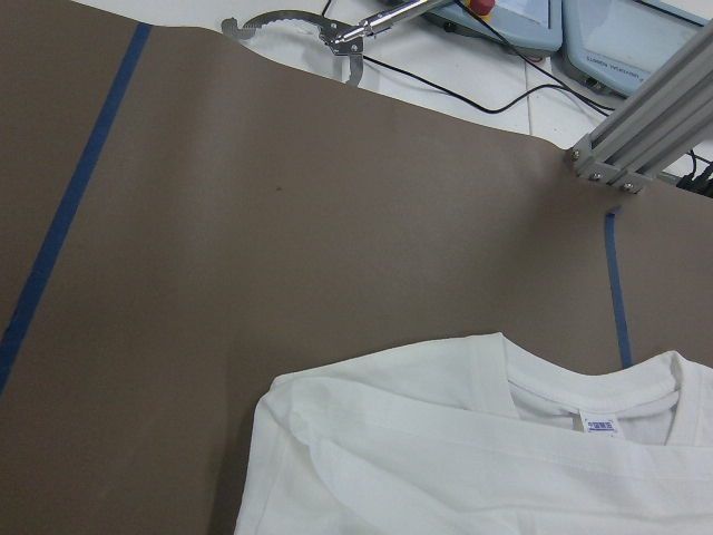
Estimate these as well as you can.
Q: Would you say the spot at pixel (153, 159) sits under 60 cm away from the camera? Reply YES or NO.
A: YES
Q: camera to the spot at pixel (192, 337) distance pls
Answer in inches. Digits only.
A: 11.7
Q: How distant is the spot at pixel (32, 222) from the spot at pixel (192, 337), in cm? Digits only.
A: 11.3
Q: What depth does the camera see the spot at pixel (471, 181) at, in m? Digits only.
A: 0.416
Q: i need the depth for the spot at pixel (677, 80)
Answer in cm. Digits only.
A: 36.0
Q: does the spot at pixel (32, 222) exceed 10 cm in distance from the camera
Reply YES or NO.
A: YES
